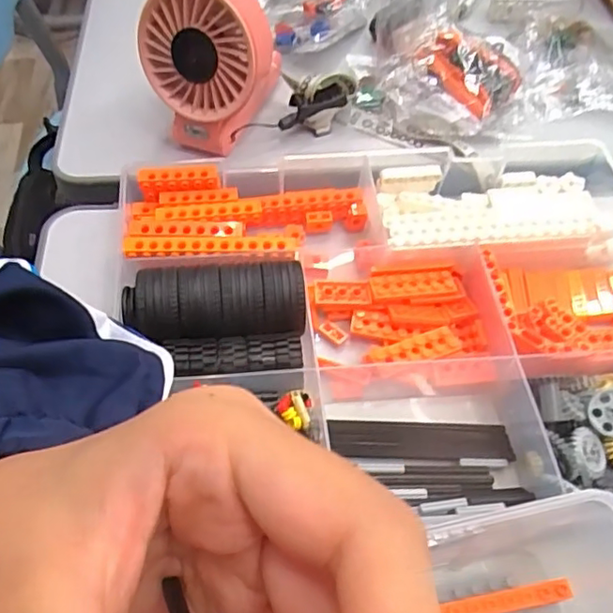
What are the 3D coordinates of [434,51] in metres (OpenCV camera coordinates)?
(0.091, -0.186, 0.467)

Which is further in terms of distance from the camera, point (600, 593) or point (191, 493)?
point (600, 593)

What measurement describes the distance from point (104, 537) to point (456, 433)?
0.23 m

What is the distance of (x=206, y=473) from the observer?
0.353 ft

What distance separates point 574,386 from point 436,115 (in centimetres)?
21.2

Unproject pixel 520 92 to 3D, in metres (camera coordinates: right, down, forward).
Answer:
(0.157, -0.158, 0.477)

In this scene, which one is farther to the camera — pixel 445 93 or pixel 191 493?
pixel 445 93

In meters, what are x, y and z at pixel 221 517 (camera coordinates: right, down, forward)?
(-0.016, 0.040, 0.110)

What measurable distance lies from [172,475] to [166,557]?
3.8 centimetres

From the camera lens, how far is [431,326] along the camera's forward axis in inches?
13.19

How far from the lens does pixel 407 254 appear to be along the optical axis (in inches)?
13.61

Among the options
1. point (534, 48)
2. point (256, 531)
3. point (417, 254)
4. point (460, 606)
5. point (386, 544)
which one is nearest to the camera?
point (386, 544)

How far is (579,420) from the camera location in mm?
301

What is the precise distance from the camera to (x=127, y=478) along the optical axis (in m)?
0.11

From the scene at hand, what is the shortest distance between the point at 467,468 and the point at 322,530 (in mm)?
220

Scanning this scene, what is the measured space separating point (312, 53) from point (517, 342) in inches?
11.33

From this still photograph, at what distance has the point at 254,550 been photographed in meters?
0.12

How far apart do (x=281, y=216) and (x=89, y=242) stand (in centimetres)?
12.8

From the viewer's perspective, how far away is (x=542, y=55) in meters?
0.49

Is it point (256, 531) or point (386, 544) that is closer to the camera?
point (386, 544)

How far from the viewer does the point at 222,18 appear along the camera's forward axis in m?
0.35

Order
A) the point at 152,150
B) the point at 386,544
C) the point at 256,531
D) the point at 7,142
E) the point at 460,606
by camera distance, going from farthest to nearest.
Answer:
the point at 7,142, the point at 152,150, the point at 460,606, the point at 256,531, the point at 386,544

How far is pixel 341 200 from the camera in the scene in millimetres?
379
